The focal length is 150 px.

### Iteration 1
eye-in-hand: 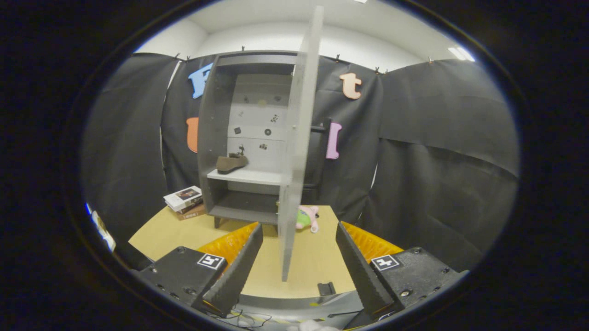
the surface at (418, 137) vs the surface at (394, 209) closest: the surface at (418, 137)
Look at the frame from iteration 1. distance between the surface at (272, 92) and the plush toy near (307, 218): 38.3cm

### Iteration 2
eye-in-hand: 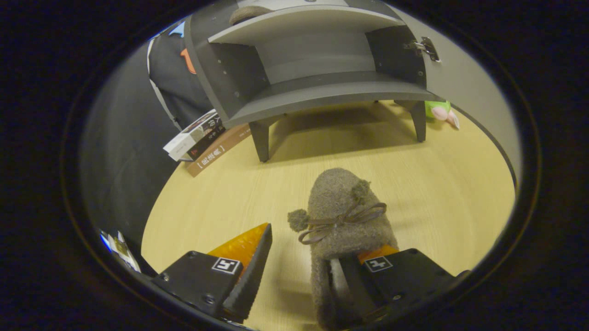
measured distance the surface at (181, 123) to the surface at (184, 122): 3.8cm
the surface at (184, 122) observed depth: 61.1cm
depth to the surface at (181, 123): 61.9cm
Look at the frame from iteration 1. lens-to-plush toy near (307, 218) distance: 37.4cm
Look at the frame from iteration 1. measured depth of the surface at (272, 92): 31.9cm
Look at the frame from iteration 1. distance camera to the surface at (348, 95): 45.3cm
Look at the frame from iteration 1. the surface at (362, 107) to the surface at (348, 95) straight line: 7.5cm
